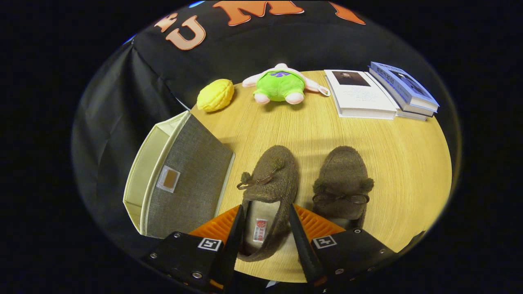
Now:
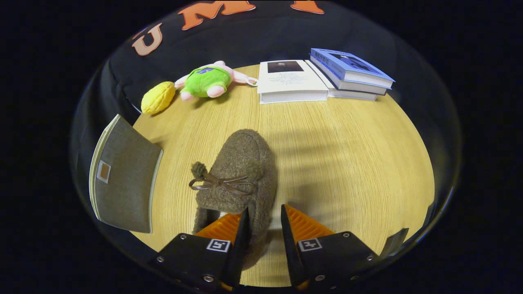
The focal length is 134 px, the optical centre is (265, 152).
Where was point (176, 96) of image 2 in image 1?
[236, 95]
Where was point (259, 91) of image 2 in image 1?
[341, 105]
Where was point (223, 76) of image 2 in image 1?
[300, 82]
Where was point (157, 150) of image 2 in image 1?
[230, 153]
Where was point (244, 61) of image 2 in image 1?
[303, 66]
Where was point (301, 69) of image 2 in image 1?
[368, 84]
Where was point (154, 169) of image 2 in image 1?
[224, 173]
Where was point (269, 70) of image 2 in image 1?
[339, 81]
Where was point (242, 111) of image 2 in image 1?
[324, 122]
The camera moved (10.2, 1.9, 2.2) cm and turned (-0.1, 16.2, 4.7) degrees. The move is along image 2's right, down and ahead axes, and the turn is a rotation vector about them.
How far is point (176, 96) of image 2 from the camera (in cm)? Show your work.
Same point in image 1: (236, 95)
Lens distortion: too large to triangulate
Estimated depth ≈ 44.7 cm
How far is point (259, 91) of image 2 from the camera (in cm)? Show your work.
Same point in image 1: (341, 105)
Lens distortion: too large to triangulate
Estimated depth ≈ 27.7 cm
